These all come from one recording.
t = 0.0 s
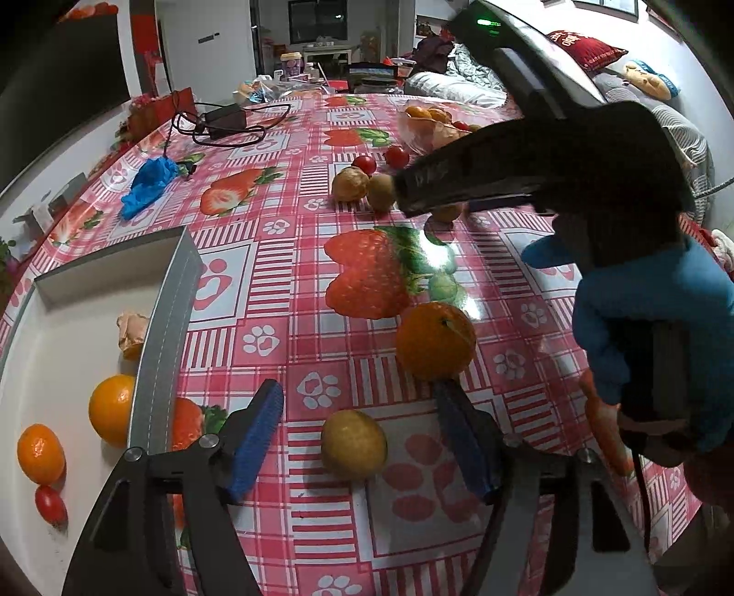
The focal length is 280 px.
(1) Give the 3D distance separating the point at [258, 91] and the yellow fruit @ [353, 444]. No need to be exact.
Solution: Roughly 1079mm
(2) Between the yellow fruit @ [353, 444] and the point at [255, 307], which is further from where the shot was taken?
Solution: The point at [255, 307]
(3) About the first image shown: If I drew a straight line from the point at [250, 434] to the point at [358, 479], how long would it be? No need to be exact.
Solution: Roughly 48mm
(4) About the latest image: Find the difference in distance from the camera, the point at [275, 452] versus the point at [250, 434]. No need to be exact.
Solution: Roughly 24mm
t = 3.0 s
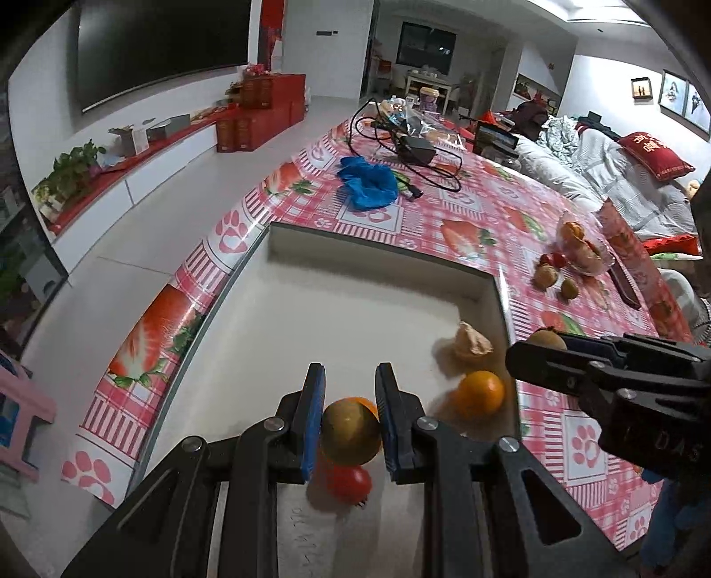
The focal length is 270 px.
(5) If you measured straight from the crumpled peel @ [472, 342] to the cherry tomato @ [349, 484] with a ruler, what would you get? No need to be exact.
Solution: Roughly 126mm
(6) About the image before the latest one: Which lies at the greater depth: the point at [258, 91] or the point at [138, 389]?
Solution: The point at [258, 91]
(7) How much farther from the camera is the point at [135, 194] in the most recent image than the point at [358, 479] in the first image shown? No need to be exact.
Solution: 981mm
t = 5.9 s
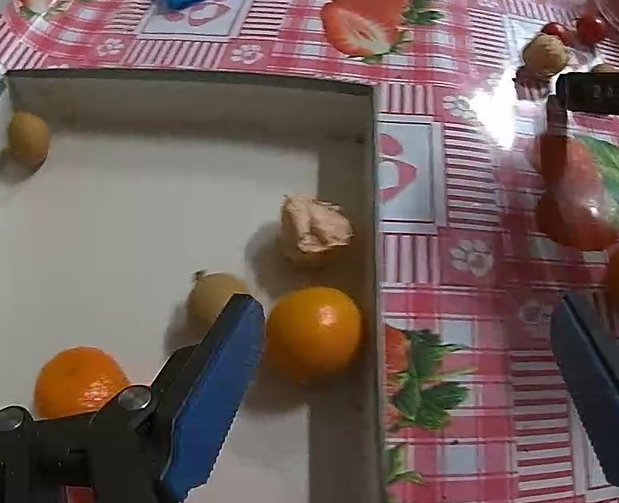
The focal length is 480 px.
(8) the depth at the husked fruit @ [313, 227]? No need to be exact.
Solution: Roughly 178mm
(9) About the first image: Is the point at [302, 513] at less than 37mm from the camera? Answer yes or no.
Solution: No
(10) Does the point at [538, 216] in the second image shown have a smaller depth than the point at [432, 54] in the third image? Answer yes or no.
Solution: No
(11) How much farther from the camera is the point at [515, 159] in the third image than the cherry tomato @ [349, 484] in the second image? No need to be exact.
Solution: 106mm
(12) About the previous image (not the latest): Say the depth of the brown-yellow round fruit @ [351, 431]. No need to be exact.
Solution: Roughly 95mm
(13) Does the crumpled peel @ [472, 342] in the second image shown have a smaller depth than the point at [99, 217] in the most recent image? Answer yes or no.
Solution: Yes
